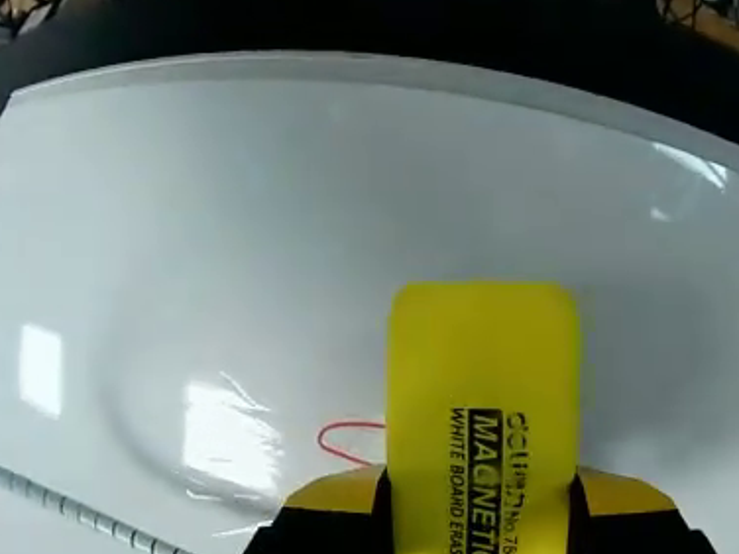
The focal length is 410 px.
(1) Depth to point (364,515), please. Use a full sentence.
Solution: The depth of point (364,515) is 8 cm.
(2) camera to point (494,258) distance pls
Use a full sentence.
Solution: From the viewpoint of this photo, point (494,258) is 15 cm away.
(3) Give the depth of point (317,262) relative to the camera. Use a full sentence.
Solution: From the viewpoint of this photo, point (317,262) is 16 cm away.
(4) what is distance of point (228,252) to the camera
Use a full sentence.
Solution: Point (228,252) appears at a camera distance of 16 cm.
